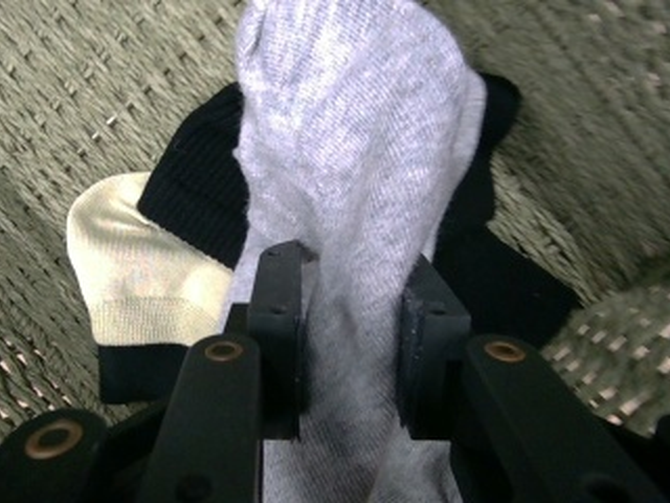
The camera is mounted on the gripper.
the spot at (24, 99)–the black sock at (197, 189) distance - 9.5 cm.
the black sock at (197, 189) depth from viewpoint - 16.6 cm.
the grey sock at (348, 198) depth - 9.1 cm.
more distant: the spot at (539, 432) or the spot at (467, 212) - The spot at (467, 212).
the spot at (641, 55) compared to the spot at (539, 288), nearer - The spot at (641, 55).
